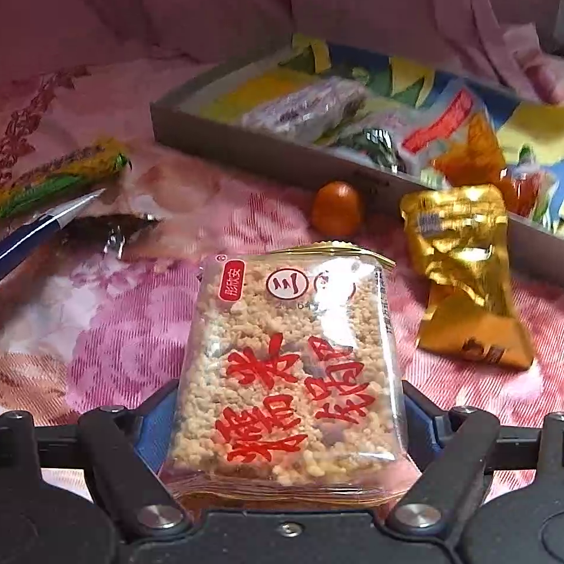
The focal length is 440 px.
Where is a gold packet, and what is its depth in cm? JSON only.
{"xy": [455, 229], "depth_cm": 23.5}
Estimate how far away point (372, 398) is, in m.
0.124
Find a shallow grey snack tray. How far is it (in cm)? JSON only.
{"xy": [541, 253], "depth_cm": 23.9}
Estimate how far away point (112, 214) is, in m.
0.260
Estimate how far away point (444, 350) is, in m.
0.210
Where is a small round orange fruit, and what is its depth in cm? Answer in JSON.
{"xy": [338, 205], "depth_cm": 26.0}
